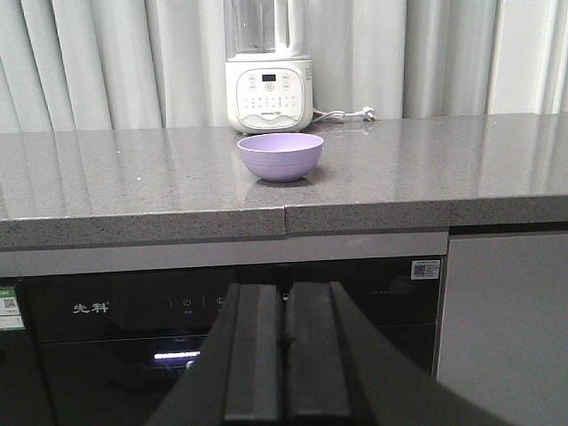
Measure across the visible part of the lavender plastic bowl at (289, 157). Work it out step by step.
Real size ≈ 11.4 cm
Edges: (241, 157), (319, 157)
Apparent size = 319 − 241 = 78 px
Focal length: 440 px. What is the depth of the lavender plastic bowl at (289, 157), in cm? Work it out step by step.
Distance from the camera = focal length × real size / apparent size = 440 × 11.4 / 78 = 64.3 cm
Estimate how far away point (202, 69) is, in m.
1.149
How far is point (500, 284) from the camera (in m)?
0.637
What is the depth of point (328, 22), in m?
1.112
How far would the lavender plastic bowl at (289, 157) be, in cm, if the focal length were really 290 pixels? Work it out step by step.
Distance from the camera = focal length × real size / apparent size = 290 × 11.4 / 78 = 42.4 cm
